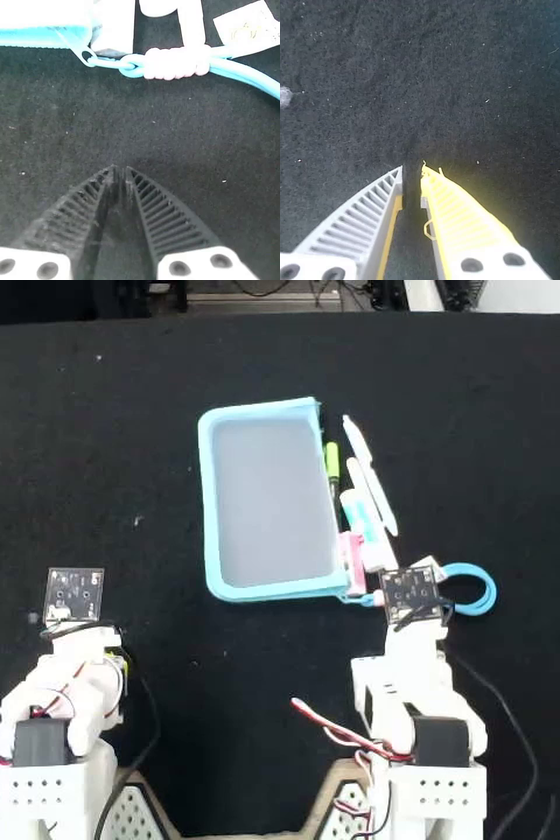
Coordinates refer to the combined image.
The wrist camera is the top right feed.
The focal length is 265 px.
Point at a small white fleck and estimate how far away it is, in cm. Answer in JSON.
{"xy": [280, 95], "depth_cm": 14.1}
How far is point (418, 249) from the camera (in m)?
0.135
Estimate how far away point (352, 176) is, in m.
0.138
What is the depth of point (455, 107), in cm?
13.9
